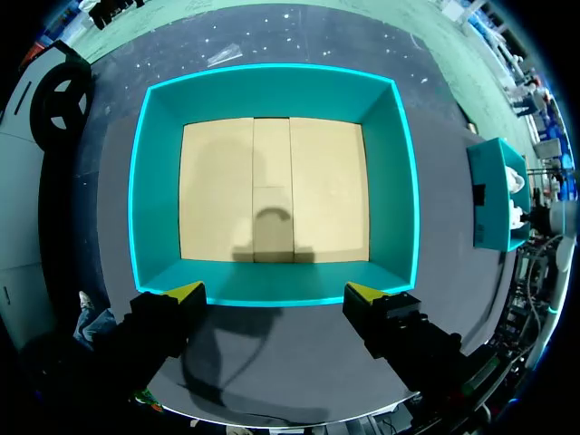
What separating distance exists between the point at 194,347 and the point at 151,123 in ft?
1.491

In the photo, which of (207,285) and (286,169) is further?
(286,169)

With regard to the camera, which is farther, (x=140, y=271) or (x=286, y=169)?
(x=286, y=169)

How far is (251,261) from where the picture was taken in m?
0.326

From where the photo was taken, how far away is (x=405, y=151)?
0.680 feet

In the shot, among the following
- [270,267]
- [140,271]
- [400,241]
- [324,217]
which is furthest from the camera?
[324,217]

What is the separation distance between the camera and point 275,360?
33.5cm

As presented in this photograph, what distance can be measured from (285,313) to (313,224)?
17.7 centimetres

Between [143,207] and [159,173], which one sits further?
[159,173]

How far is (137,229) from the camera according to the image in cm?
20.0

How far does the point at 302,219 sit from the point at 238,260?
13.2cm

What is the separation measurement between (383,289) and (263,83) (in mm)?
322

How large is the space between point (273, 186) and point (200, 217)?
5.58 inches

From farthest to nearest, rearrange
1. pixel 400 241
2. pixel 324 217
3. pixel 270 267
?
1. pixel 324 217
2. pixel 270 267
3. pixel 400 241

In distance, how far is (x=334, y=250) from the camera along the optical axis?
33.1cm

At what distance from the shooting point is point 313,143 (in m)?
0.327

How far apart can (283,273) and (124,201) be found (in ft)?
1.240

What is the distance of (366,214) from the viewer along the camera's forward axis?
33.4 cm

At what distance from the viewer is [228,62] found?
1.062 ft

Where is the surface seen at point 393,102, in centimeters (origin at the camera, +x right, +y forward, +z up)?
(15.9, 20.7, 16.4)

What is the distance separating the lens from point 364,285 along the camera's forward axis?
220 millimetres

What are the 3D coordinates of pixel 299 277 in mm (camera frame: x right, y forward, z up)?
(22, 260, -85)

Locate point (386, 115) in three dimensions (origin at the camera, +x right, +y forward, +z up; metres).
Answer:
(0.159, 0.235, 0.157)
